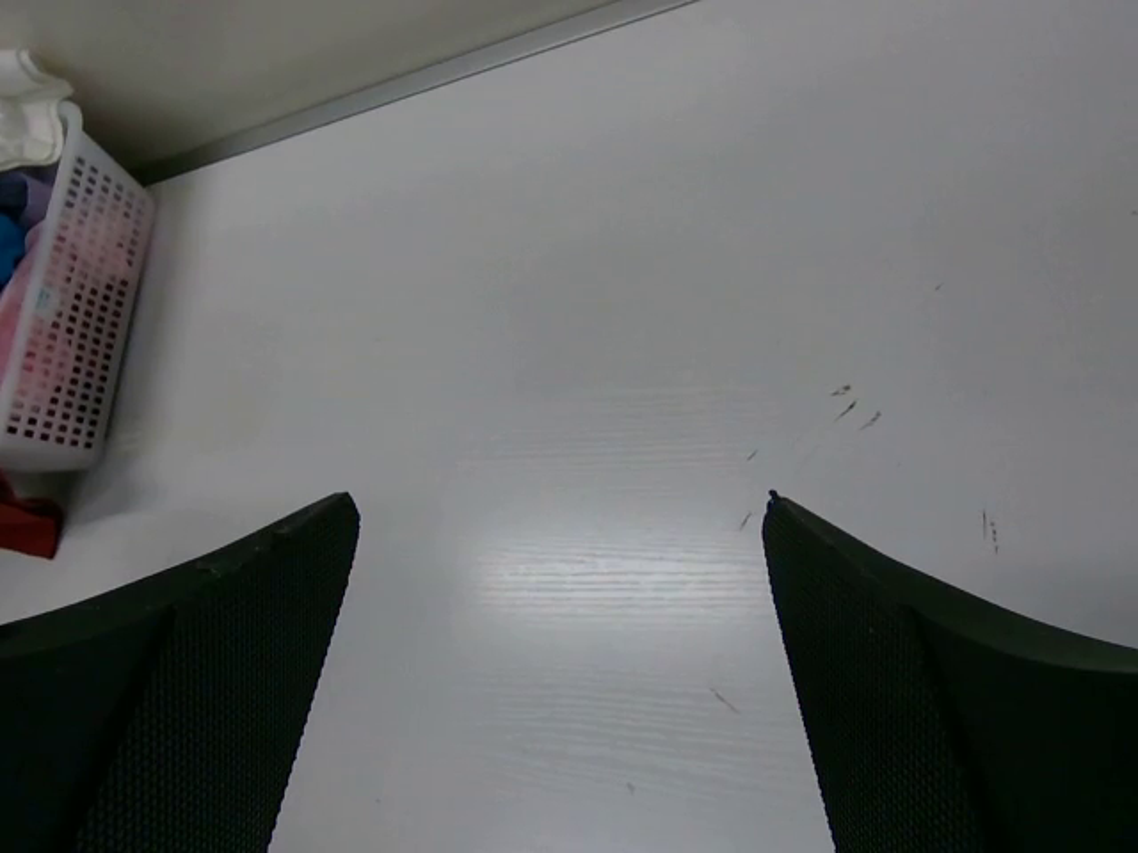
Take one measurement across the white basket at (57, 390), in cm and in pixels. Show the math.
Actual size ≈ 28.5 cm
Edge pixels: (40, 469), (108, 157)
Size in pixels = √((108 − 40)² + (469 − 157)²) = 319 px
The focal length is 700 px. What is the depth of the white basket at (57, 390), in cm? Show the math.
Depth = focal length × actual size ÷ size in pixels = 700 × 28.5 ÷ 319 = 62.5 cm
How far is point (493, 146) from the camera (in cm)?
52.7
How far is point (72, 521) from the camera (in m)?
0.639
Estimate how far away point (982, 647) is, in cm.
7.2
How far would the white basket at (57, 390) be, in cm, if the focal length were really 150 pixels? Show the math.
Depth = focal length × actual size ÷ size in pixels = 150 × 28.5 ÷ 319 = 13.4 cm
